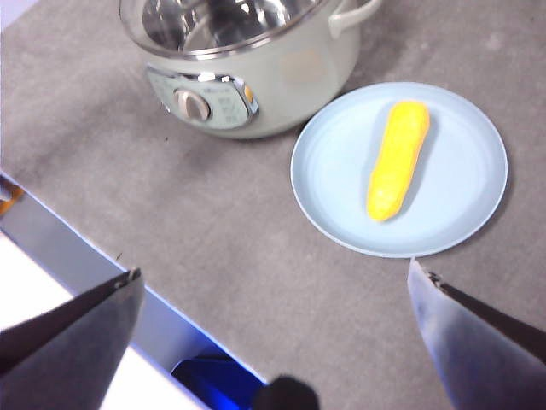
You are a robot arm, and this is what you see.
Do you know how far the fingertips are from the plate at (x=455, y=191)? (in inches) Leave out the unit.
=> 11.3
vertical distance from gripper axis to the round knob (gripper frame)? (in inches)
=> up: 0.9
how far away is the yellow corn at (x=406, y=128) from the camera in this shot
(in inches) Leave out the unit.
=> 14.4
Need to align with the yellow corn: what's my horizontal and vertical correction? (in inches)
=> right: 4.8 / up: 0.3
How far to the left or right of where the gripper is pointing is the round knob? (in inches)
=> left: 3.3
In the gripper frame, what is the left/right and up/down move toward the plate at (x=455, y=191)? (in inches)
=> right: 6.6 / down: 1.9
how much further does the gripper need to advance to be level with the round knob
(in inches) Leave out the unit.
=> 10.7
